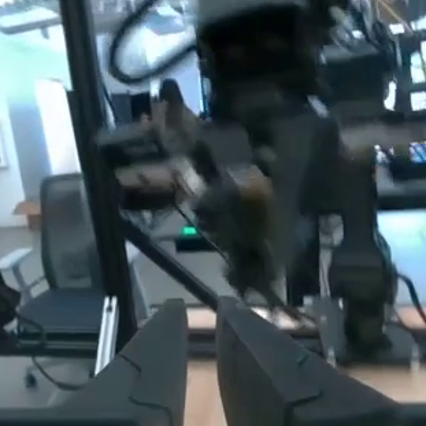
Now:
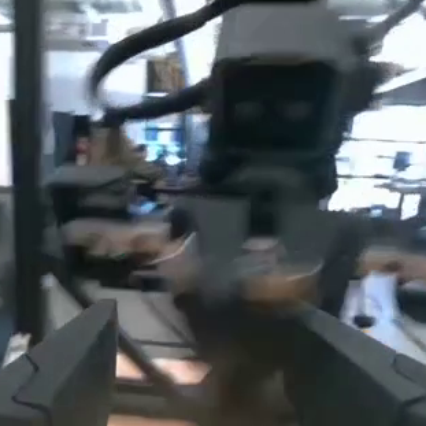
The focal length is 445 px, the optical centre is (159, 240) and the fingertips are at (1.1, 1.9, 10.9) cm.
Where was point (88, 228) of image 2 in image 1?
[134, 172]
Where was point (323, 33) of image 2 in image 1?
out of view
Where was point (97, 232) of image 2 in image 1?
[142, 174]
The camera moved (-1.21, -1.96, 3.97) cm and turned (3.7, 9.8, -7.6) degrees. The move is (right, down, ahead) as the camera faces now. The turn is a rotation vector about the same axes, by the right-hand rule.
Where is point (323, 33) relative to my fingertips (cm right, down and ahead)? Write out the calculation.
In image 1: out of view, so can't triangulate
Estimated depth ≈ 15.6 cm
Right of the camera = (x - centre x) × depth / focal length = (323 - 159) × 15.6 / 445 = 5.7 cm
Down from the camera = (y - centre y) × depth / focal length = (33 - 240) × 15.6 / 445 = -7.3 cm
Offset = (right, down, depth) - fingertips = (5.7, -7.3, 15.6) - (1.1, 1.9, 10.9) = (4.6, -9.2, 4.7) cm
Between the fingers? no
